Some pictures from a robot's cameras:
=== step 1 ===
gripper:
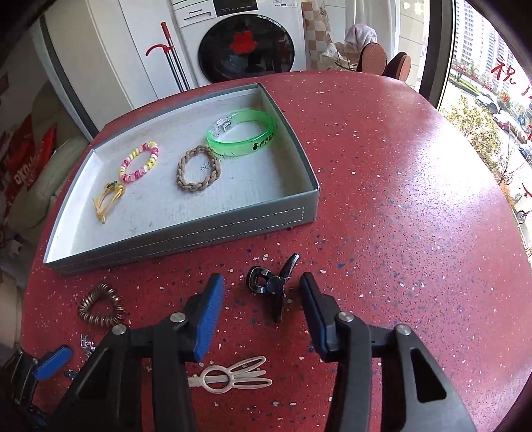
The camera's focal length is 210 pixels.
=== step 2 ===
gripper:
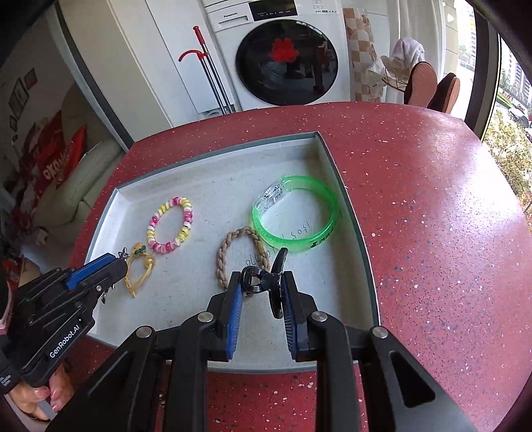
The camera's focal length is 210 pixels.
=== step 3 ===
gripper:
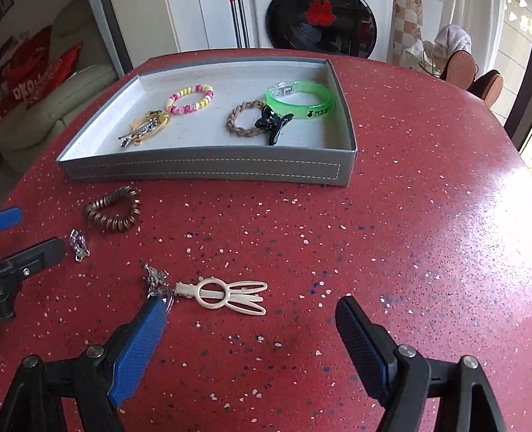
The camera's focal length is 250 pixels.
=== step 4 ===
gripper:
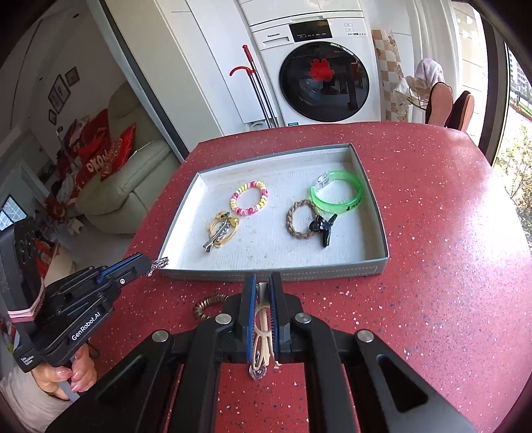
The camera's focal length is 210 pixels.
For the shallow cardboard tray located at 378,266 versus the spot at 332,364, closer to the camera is the spot at 332,364.
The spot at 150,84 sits 29.1in from the camera.
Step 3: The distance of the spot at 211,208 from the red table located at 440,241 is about 7.1in.
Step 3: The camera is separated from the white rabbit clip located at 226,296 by 5.5in.
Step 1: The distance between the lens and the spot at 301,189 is 6.0in.
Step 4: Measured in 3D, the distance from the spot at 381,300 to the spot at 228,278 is 6.9in.
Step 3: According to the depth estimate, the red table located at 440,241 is 6.2in from the camera.
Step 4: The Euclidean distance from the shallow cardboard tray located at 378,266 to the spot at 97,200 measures 57.9in.
